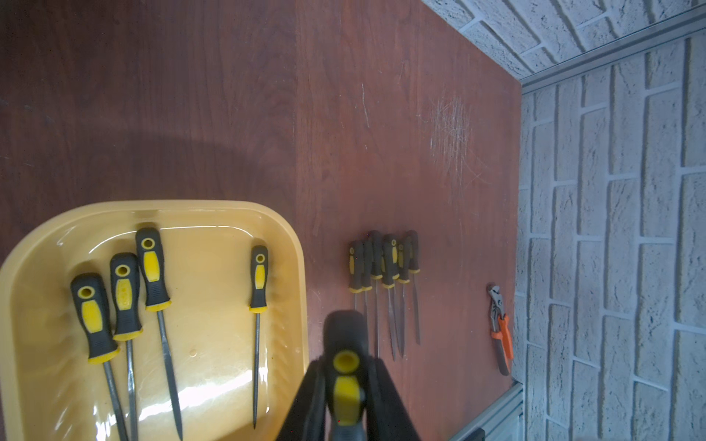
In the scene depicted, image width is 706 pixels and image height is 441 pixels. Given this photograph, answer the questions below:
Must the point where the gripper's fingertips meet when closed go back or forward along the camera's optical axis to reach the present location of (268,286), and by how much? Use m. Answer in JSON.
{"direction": "forward", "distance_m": 0.157}

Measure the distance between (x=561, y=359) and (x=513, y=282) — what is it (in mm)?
198

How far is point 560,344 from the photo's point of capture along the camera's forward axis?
592 millimetres

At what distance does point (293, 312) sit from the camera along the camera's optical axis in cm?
22.4

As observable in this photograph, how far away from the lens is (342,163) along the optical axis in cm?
30.9

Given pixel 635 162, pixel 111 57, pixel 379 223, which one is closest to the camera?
pixel 111 57

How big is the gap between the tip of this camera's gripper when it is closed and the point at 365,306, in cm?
24.2

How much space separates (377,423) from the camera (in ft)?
0.206

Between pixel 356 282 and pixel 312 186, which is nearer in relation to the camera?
pixel 312 186

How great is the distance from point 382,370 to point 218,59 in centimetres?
27.4

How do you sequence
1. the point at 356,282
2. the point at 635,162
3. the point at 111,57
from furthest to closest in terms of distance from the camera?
the point at 635,162, the point at 356,282, the point at 111,57

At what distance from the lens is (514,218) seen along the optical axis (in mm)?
607

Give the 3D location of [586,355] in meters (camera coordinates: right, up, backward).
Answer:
(0.539, -0.275, -0.555)

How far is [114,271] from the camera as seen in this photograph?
0.179 metres

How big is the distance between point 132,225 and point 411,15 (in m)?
0.444

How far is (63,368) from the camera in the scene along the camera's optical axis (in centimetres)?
16.4

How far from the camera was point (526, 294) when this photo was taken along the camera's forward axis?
2.116ft

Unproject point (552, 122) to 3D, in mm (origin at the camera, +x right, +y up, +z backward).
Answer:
(502, 239, -607)

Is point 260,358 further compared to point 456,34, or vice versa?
point 456,34

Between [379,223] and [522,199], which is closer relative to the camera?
[379,223]

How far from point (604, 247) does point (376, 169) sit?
56.4 cm

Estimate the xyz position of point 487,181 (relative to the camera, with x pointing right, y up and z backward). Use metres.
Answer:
(0.295, 0.088, -0.523)

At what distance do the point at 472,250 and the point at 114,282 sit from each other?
520 millimetres

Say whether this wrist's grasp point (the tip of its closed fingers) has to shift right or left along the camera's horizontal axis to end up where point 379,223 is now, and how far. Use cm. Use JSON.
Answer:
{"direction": "right", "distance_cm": 4.4}

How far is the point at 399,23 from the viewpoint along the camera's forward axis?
0.364 m

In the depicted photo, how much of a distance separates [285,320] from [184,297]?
0.090m

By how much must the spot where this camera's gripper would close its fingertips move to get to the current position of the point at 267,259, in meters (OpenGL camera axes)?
(-0.080, 0.019, -0.150)
